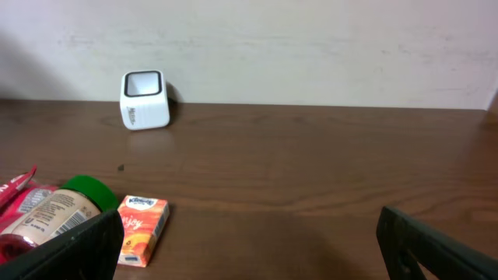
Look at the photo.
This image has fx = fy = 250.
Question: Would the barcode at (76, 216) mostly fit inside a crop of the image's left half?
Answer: Yes

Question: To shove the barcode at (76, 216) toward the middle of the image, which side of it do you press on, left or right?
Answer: Left

